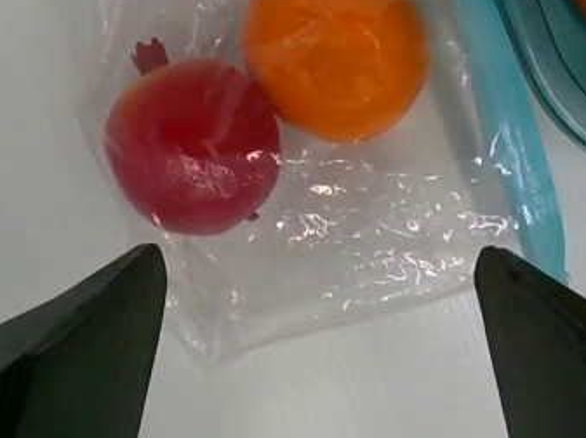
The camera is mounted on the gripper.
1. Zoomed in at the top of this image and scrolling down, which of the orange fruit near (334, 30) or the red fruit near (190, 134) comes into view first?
the orange fruit
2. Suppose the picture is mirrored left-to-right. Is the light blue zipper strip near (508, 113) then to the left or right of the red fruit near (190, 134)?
left
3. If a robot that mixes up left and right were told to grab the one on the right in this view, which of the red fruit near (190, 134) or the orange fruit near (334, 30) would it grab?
the red fruit
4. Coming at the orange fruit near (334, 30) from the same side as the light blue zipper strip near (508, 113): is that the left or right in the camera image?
right
